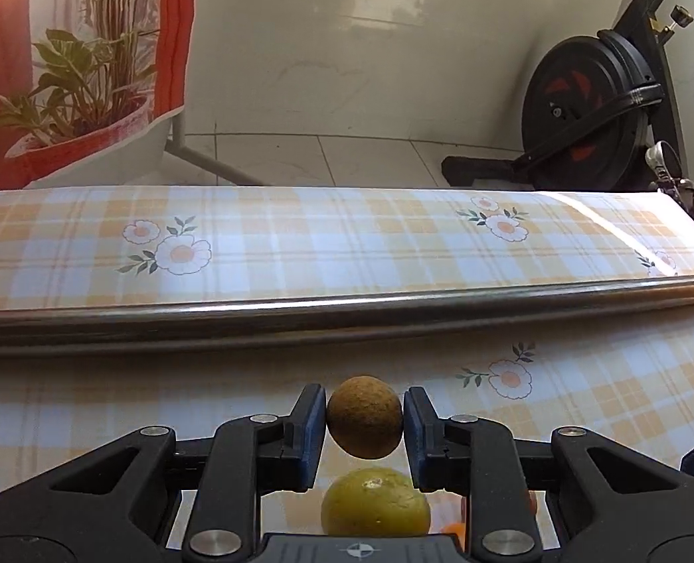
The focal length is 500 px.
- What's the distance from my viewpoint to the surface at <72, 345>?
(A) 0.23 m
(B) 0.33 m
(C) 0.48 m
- (A)
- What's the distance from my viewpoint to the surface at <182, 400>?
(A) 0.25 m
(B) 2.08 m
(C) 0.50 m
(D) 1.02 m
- (A)
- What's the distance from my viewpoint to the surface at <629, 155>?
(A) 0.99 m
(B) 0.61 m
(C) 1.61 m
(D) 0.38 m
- (A)
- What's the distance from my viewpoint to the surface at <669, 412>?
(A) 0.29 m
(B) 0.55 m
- (A)
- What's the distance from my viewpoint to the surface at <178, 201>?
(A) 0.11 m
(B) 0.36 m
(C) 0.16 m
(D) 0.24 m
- (B)
